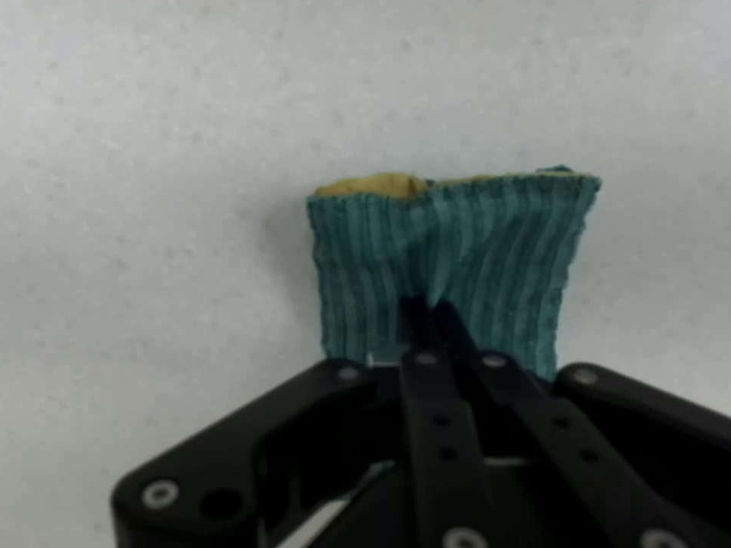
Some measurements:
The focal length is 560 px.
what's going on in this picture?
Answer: a black robotic gripper is pinching a ribbed teal cloth with a yellowish underside over a pale speckled surface.
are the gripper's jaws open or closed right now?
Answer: closed at the tips
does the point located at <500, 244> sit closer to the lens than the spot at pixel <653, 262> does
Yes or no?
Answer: Yes
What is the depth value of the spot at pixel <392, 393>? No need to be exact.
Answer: Roughly 124 millimetres
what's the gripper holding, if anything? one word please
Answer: cloth
